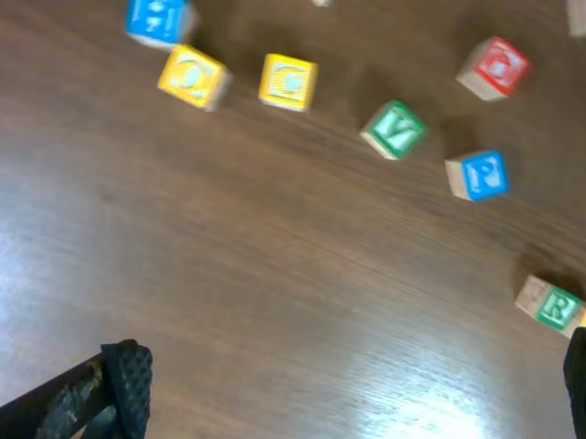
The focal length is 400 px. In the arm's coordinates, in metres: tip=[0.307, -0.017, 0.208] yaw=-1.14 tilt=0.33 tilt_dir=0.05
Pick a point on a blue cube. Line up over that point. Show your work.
Blue cube: pixel (476, 172)
Where the gripper would land: (309, 223)
Offset right in the image ≈ 0.120 m
Offset up in the image ≈ 0.042 m
Image right, in the arm's axes = (cos(yaw), sin(yaw)) = (cos(-1.14), sin(-1.14)) = (0.418, -0.909)
Image up, in the arm's axes = (-sin(yaw), cos(yaw)) = (0.909, 0.418)
Move = offset right · image right + offset up · image up = 0.120 · (0.418, -0.909) + 0.042 · (0.909, 0.418) = (0.088, -0.092) m
Target = tip + move = (0.307, -0.017) + (0.088, -0.092) = (0.395, -0.109) m
Length of the move = √(0.088² + (-0.092)²) = 0.127 m
Already lined up (within 0.02 m)? 0.127 ≥ 0.02, so no
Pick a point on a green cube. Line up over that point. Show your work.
Green cube: pixel (396, 129)
Where the gripper would land: (309, 223)
Offset right in the image ≈ 0.060 m
Offset up in the image ≈ 0.070 m
Image right, in the arm's axes = (cos(yaw), sin(yaw)) = (cos(-1.14), sin(-1.14)) = (0.418, -0.909)
Image up, in the arm's axes = (-sin(yaw), cos(yaw)) = (0.909, 0.418)
Move = offset right · image right + offset up · image up = 0.060 · (0.418, -0.909) + 0.070 · (0.909, 0.418) = (0.089, -0.025) m
Target = tip + move = (0.307, -0.017) + (0.089, -0.025) = (0.396, -0.042) m
Length of the move = √(0.089² + (-0.025)²) = 0.092 m
Already lined up (within 0.02 m)? 0.092 ≥ 0.02, so no
